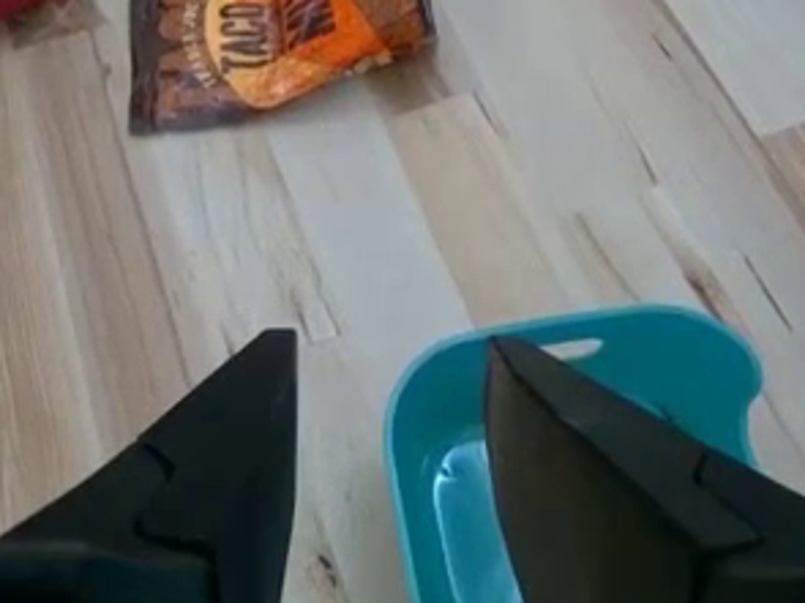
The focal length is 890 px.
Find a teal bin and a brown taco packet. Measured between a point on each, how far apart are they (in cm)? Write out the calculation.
Teal bin: pixel (659, 353), depth ≈ 25.6 cm
Brown taco packet: pixel (252, 34), depth ≈ 36.0 cm
Offset across the image ≈ 16.8 cm
Depth offset = 36.0 - 25.6 = 10.4 cm
Distance = √(offset across the image² + depth offset²) = √(16.8² + 10.4²) = 19.8 cm
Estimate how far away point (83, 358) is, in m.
0.306
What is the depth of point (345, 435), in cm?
29.1
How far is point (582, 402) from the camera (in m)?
0.084
